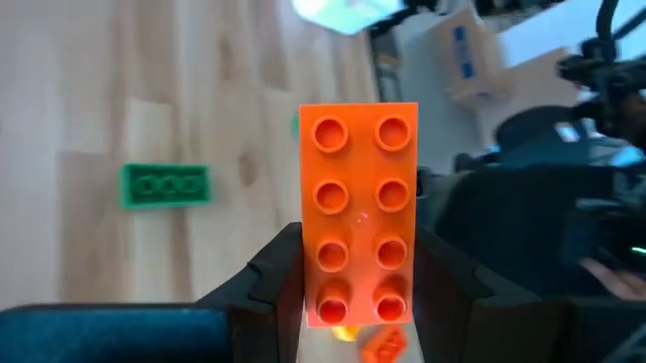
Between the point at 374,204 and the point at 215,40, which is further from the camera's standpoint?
the point at 215,40

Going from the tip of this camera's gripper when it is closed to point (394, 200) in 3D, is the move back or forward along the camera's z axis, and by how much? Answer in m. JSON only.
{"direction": "back", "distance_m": 0.021}

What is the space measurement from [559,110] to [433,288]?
129.7cm

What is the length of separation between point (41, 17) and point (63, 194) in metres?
0.132

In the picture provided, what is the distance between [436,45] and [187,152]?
10.124ft

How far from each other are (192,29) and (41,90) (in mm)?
143

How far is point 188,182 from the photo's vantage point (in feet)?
0.878

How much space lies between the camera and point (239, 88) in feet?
1.132

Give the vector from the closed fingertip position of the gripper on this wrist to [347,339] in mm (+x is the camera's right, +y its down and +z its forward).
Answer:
(15, 152, 250)

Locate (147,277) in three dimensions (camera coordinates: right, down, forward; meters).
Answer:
(-0.137, 0.072, 0.250)

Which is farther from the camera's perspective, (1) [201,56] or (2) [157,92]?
(1) [201,56]

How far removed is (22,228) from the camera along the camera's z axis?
0.208m

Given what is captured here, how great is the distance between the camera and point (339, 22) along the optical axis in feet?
1.515

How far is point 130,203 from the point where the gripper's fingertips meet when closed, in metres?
0.198

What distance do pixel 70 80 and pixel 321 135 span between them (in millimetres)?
254

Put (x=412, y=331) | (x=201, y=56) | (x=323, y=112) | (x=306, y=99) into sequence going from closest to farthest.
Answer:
(x=323, y=112), (x=201, y=56), (x=306, y=99), (x=412, y=331)

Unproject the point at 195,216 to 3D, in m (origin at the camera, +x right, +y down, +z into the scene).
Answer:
(-0.114, 0.028, 0.285)

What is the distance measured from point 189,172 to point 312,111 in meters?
0.213

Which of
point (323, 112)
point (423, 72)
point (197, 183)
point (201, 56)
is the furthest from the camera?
point (423, 72)

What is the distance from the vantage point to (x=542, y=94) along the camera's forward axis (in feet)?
9.145

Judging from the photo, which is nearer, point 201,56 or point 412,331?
point 201,56

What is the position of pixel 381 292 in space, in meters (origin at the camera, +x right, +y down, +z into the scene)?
(0.016, 0.030, 0.091)

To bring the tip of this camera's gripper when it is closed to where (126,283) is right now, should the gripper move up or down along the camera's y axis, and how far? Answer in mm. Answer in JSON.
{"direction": "down", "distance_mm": 55}

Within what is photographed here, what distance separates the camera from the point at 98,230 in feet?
0.769

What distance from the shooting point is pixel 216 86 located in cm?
32.6

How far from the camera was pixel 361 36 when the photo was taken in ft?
1.725

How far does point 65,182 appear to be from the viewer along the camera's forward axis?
0.745 ft
